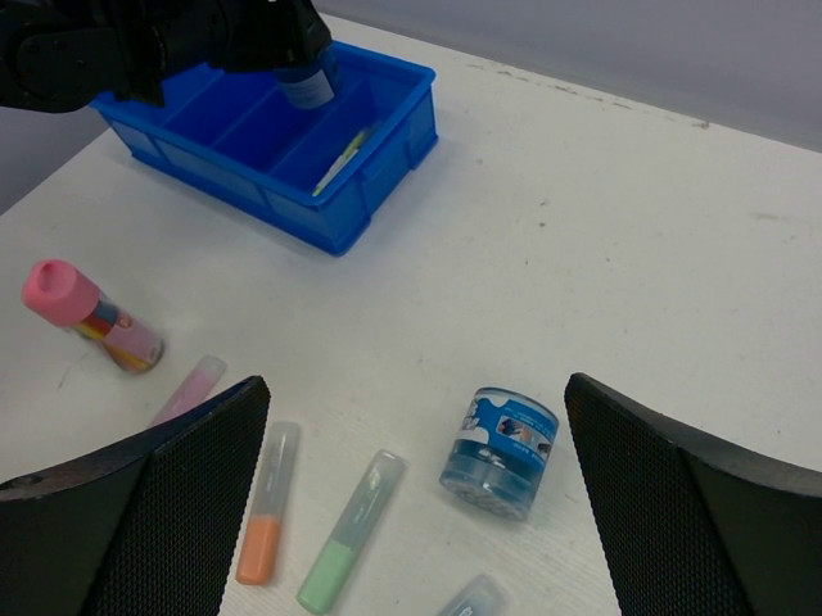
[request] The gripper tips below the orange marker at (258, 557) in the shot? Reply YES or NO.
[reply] NO
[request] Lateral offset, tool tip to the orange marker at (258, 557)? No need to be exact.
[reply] 11 centimetres to the left
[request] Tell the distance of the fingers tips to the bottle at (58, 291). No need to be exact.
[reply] roughly 34 centimetres
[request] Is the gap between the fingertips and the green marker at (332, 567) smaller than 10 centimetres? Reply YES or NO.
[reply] NO
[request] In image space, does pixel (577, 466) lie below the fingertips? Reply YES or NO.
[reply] YES
